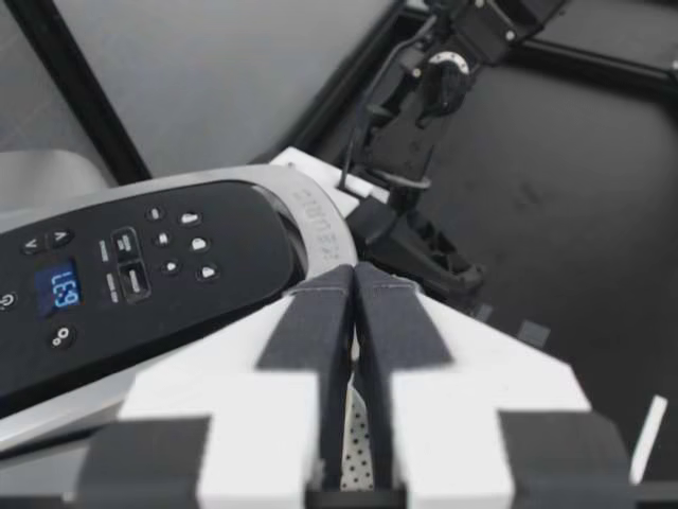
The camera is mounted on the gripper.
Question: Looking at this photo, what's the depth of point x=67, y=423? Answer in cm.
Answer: around 24.4 cm

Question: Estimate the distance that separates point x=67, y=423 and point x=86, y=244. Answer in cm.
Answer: around 7.8 cm

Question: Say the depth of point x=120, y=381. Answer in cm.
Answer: around 25.2 cm

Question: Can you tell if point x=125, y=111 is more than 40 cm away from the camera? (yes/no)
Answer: yes

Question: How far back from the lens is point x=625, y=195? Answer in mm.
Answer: around 642 mm

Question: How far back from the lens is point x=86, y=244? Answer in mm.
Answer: around 286 mm

